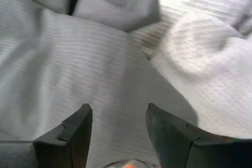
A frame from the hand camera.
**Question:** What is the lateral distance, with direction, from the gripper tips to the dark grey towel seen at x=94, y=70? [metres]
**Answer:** 0.019 metres to the left.

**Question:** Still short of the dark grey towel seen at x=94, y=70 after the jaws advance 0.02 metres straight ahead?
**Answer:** Yes.

